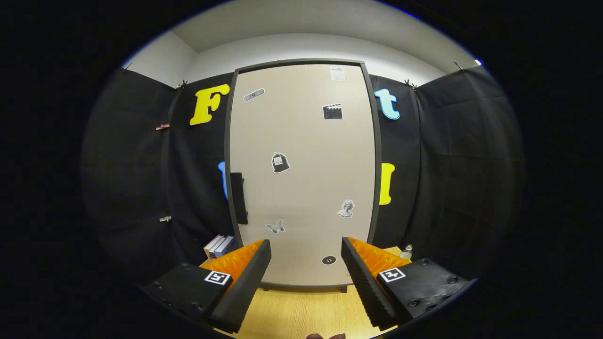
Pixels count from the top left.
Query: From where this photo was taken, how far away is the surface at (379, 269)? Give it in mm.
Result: 76 millimetres
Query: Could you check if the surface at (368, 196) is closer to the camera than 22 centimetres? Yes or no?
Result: no
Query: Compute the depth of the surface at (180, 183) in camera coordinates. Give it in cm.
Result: 76.5 centimetres
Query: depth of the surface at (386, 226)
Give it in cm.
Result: 100.0 centimetres
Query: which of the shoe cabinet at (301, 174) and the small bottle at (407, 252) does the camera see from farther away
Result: the small bottle
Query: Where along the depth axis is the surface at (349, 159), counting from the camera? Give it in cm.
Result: 35.8 centimetres
